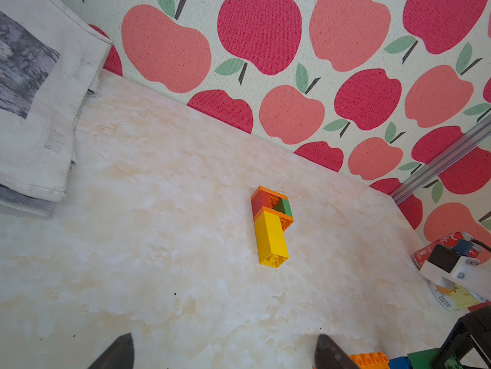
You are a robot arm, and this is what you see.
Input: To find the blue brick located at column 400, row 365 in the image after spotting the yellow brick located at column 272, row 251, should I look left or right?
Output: Right
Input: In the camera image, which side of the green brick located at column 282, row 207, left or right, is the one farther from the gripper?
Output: Right
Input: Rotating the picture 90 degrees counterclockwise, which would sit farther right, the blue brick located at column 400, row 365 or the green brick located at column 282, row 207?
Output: The blue brick
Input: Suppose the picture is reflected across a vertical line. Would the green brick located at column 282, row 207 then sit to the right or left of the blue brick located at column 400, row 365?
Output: Right
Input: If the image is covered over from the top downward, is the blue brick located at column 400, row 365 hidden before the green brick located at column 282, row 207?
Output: No
